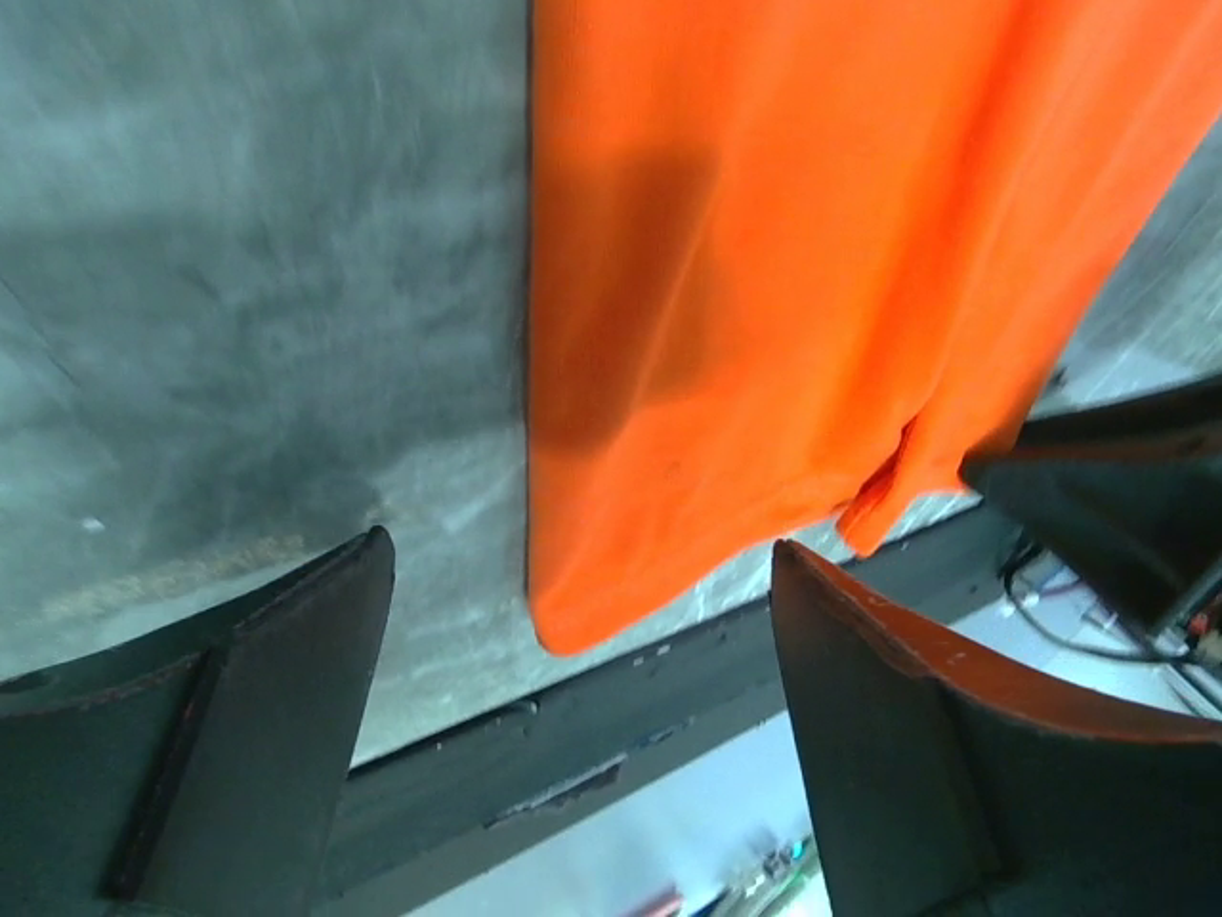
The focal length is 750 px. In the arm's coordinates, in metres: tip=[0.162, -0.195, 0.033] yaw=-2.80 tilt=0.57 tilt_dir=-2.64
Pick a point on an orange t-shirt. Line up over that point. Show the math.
Orange t-shirt: at (804, 287)
Where the gripper would land: (522, 476)
Offset right in the picture ≈ 0.073 m
Offset up in the picture ≈ 0.025 m
Picture right, in the arm's axes = (cos(yaw), sin(yaw)) = (cos(-2.80), sin(-2.80)) = (-0.942, -0.335)
Picture up, in the arm's axes = (-sin(yaw), cos(yaw)) = (0.335, -0.942)
Move = offset right × picture right + offset up × picture up = 0.073 × (-0.942, -0.335) + 0.025 × (0.335, -0.942) = (-0.060, -0.048) m
New position = tip + move = (0.162, -0.195) + (-0.060, -0.048) = (0.102, -0.243) m
Length of the move = √((-0.060)² + (-0.048)²) = 0.077 m
Lined up before moving (within 0.02 m)? 0.077 ≥ 0.02, so no
